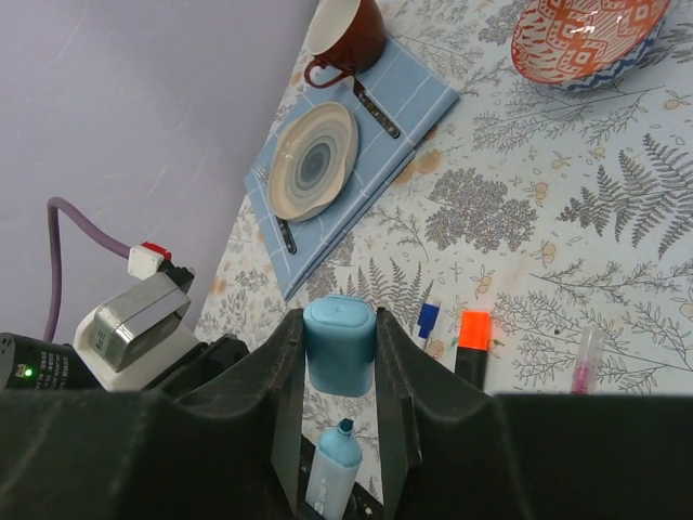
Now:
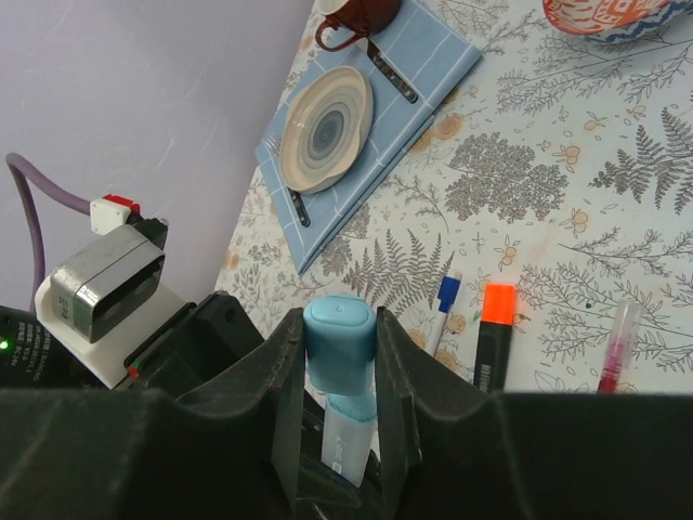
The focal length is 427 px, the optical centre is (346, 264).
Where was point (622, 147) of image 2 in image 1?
[585, 185]
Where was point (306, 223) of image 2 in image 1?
[293, 250]
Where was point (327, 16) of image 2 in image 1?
[316, 56]
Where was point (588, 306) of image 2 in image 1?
[557, 332]
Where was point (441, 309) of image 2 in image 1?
[421, 335]
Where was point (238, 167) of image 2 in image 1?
[228, 195]
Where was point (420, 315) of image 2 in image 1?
hidden
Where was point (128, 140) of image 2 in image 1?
[120, 167]
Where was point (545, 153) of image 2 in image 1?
[516, 188]
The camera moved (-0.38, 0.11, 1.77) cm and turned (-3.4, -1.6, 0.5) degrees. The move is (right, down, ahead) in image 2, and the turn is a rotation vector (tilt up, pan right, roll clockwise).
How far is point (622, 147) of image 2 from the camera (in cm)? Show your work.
Match in image 1: (585, 185)
Lens distortion: small
Without the rotation = (585, 185) rotated by (3.4, 1.6, -0.5) degrees = (603, 155)
Disparity in x = 603 - 622 = -19 px
Pixels from centre = 603 - 346 = 257 px
Depth = (focal length * move right - pixels from centre * move ahead) / disparity = (427 * (-0.38) - 257 * 1.77) / (-19) = (-162.26 - 454.89) / (-19) = -617.15 / (-19) = 32.5 cm
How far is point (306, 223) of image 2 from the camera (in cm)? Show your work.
Match in image 1: (293, 250)
Lens distortion: small
Without the rotation = (293, 250) rotated by (3.4, 1.6, -0.5) degrees = (305, 225)
Disparity in y = 225 - 223 = 2 px, too small to triangulate
Estimated depth ≈ 59.4 cm
